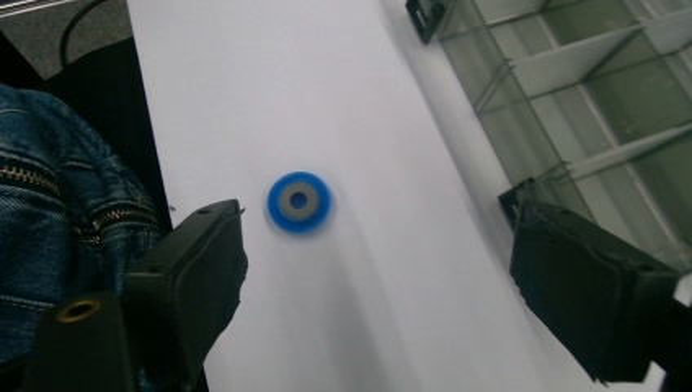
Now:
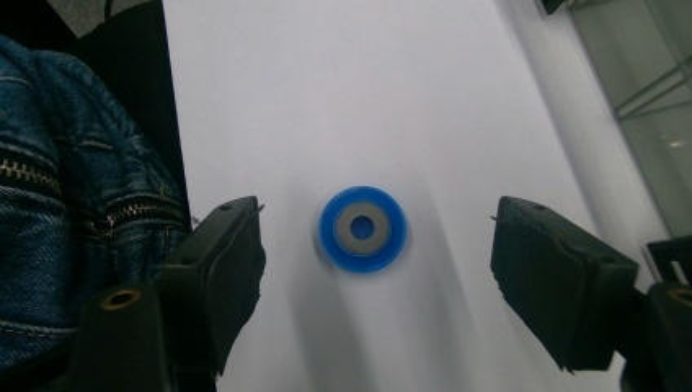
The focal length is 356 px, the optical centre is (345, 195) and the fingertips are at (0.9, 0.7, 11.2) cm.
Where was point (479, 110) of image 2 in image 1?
[381, 113]
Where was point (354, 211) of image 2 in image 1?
[293, 189]
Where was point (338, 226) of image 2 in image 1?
[281, 200]
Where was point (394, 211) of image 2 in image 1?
[321, 187]
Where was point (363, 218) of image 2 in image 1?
[299, 193]
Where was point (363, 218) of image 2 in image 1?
[299, 194]
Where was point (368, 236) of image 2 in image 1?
[302, 206]
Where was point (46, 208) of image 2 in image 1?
[51, 206]
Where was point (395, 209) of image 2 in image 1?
[322, 186]
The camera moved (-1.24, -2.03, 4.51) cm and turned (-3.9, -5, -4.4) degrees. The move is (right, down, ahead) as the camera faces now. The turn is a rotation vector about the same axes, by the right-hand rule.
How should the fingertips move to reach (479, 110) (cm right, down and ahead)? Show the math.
Match in image 1: (381, 113)
Lens distortion: small
Without the rotation = (381, 113) rotated by (3.9, 5, 4.4) degrees = (421, 90)
Parallax in x = 421 - 479 = -58 px
Pixels from centre = 421 - 345 = 76 px
Depth = (focal length * move right - pixels from centre * move ahead) / parallax = (356 * (-1.24) - 76 * 4.51) / (-58) = (-441.44 - 342.76) / (-58) = -784.2 / (-58) = 13.5 cm
Right of the camera = (x - centre x) * depth / focal length = (479 - 345) * 13.5 / 356 = 5.1 cm
Down from the camera = (y - centre y) * depth / focal length = (110 - 195) * 13.5 / 356 = -3.2 cm
From the fingertips = (right, down, depth) - fingertips = (5.1, -3.2, 13.5) - (0.9, 0.7, 11.2) = (4.2, -3.9, 2.3) cm
Between the fingers? no
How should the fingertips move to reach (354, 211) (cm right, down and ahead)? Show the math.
Match in image 1: (293, 189)
Lens distortion: small
Without the rotation = (293, 189) rotated by (3.9, 5, 4.4) degrees = (326, 162)
Parallax in y = 162 - 211 = -49 px
Pixels from centre = 162 - 195 = -33 px
Depth = (focal length * move down - pixels from centre * move ahead) / parallax = (356 * (-2.03) - (-33) * 4.51) / (-49) = (-722.68 - (-148.83)) / (-49) = -573.85 / (-49) = 11.7 cm
Right of the camera = (x - centre x) * depth / focal length = (354 - 345) * 11.7 / 356 = 0.3 cm
Down from the camera = (y - centre y) * depth / focal length = (211 - 195) * 11.7 / 356 = 0.5 cm
From the fingertips = (right, down, depth) - fingertips = (0.3, 0.5, 11.7) - (0.9, 0.7, 11.2) = (-0.6, -0.2, 0.5) cm
Between the fingers? yes
